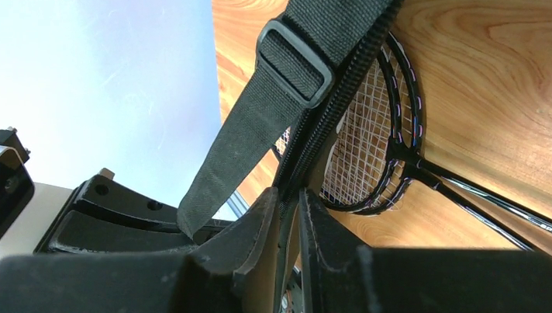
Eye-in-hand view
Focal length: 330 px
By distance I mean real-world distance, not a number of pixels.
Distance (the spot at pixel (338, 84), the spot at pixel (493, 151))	5.4 inches
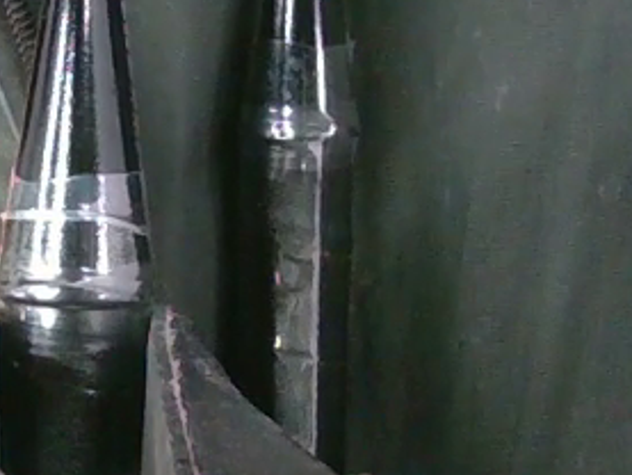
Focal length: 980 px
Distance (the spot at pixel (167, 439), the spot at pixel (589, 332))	6.7 inches
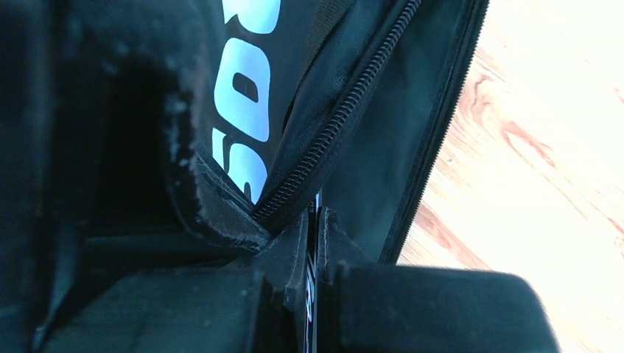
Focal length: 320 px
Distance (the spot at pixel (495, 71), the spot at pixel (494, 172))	3.0 inches
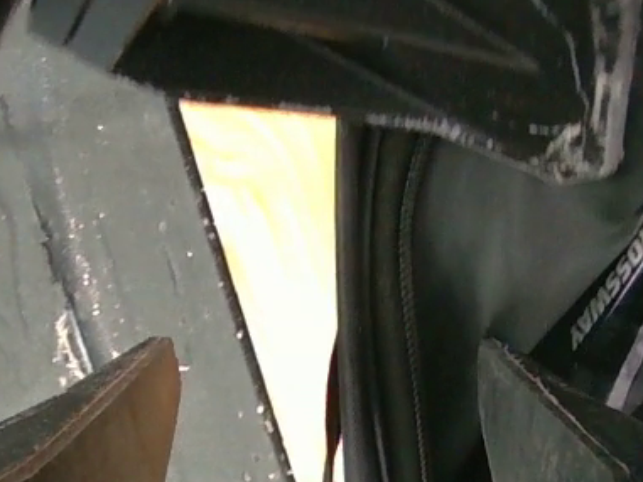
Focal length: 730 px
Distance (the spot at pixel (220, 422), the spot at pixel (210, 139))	3.7 inches
